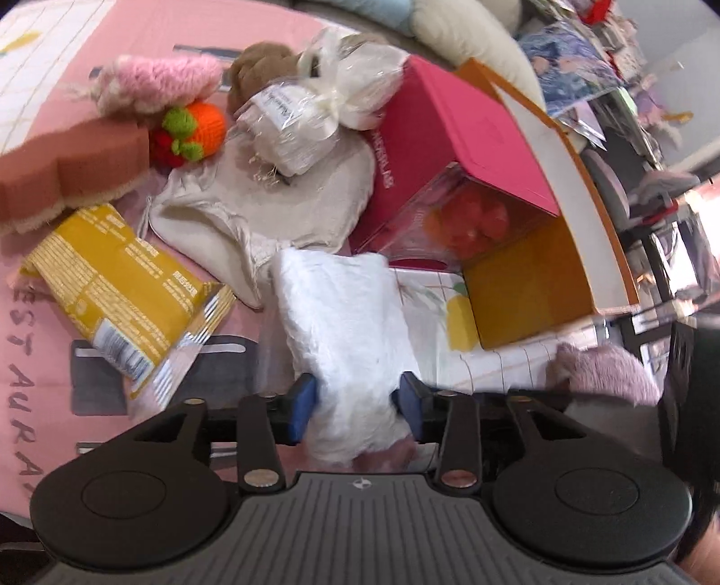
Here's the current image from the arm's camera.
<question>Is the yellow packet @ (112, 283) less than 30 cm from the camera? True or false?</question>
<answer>True</answer>
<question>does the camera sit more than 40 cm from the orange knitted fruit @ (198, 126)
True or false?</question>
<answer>False</answer>
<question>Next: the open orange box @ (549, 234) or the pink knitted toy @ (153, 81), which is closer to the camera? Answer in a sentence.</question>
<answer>Checking the open orange box @ (549, 234) against the pink knitted toy @ (153, 81), the one with less depth is the pink knitted toy.</answer>
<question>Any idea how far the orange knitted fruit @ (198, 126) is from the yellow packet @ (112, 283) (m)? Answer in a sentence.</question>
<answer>Measured point to point, the orange knitted fruit @ (198, 126) and the yellow packet @ (112, 283) are 0.118 m apart.</answer>
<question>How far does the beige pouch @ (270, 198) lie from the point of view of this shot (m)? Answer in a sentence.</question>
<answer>The beige pouch @ (270, 198) has a depth from the camera of 0.228 m.</answer>
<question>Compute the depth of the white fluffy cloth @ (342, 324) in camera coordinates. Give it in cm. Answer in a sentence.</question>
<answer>In camera coordinates, the white fluffy cloth @ (342, 324) has a depth of 16.1 cm.</answer>
